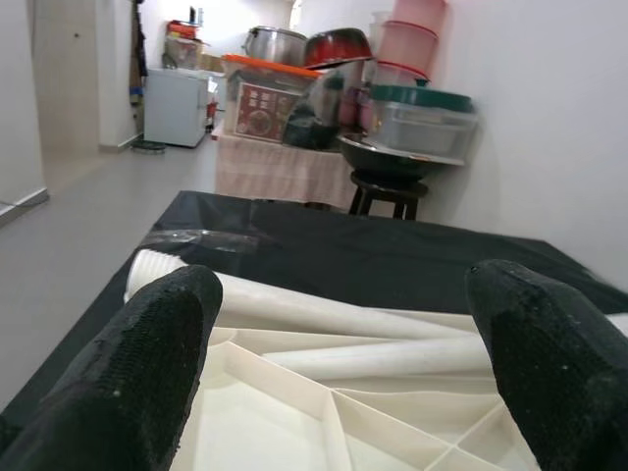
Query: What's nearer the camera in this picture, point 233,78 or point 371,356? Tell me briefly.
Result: Closer: point 371,356
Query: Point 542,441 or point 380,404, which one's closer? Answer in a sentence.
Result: Point 542,441 is closer to the camera.
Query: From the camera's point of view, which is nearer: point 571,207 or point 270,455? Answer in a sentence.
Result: It looks like point 270,455 is nearer.
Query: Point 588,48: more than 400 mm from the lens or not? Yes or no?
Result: Yes.
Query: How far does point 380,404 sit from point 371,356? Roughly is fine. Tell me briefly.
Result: Approximately 47 mm.
